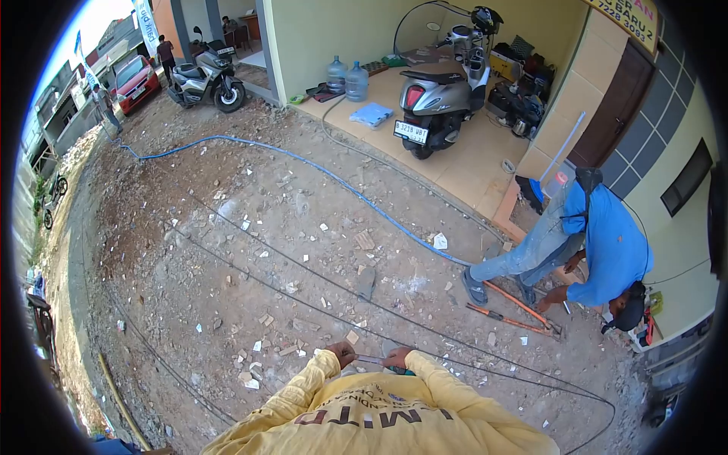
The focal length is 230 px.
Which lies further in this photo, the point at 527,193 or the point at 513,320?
the point at 527,193

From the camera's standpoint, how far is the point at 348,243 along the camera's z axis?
159.4cm

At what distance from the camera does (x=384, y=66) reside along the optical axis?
2854 mm

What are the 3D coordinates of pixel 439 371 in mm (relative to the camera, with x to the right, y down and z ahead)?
(168, 362, 456)

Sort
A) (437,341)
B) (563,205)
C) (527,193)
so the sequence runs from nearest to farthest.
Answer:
(563,205) → (437,341) → (527,193)

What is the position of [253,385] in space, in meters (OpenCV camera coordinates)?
(-0.709, 1.005, 1.026)

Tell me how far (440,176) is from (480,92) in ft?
3.46

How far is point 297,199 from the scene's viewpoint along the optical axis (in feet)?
5.84

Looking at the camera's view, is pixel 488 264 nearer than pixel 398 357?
No

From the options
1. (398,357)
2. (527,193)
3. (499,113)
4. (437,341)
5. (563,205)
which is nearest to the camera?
(398,357)

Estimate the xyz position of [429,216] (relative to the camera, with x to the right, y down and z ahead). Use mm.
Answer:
(444, -36, 1689)

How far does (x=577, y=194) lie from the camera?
708mm

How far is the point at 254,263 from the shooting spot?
147.7 cm

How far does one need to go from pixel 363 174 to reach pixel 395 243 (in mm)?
652

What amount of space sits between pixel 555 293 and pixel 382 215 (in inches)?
51.57

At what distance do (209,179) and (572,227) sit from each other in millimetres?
2761

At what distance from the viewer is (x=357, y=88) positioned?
223.3 centimetres

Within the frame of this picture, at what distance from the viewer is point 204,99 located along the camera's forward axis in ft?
7.57

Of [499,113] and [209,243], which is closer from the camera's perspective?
[209,243]

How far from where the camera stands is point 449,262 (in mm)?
1475

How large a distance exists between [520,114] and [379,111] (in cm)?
162.2

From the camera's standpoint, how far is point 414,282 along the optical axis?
56.60 inches

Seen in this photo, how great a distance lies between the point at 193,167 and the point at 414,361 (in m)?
2.74
